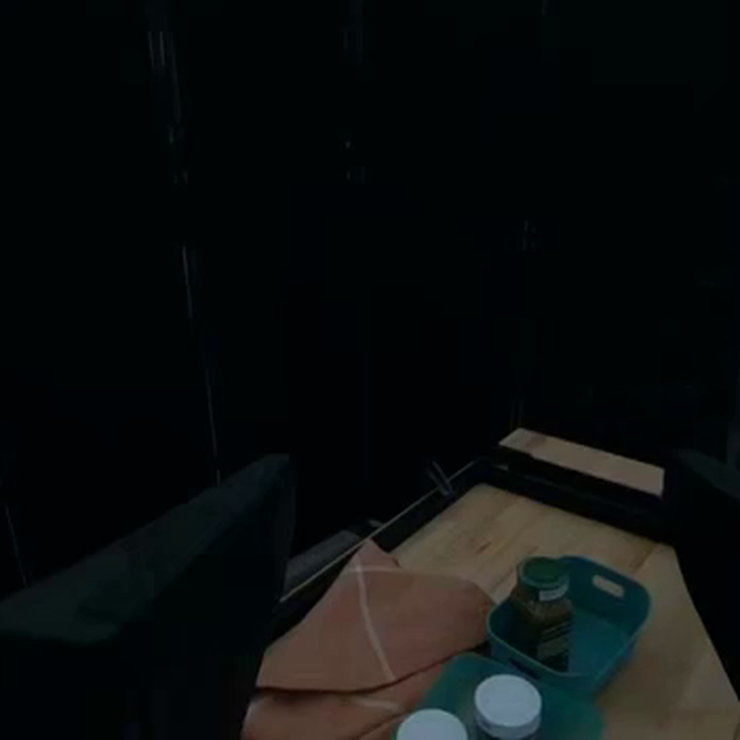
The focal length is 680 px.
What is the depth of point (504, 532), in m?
0.84
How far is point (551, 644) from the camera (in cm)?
58.7
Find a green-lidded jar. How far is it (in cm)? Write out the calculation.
Pixel: (542, 620)
Edges: (517, 613), (572, 613)
Apparent span = 572 - 517 = 55 px
Physical span ≈ 4.7 cm
Depth = focal length × physical span / apparent span = 680 × 4.7 / 55 = 58.1 cm
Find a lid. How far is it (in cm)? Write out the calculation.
Pixel: (504, 694)
Edges: (475, 707), (540, 707)
Apparent span = 540 - 475 = 65 px
Physical span ≈ 4.4 cm
Depth = focal length × physical span / apparent span = 680 × 4.4 / 65 = 46.0 cm
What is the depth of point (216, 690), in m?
0.08
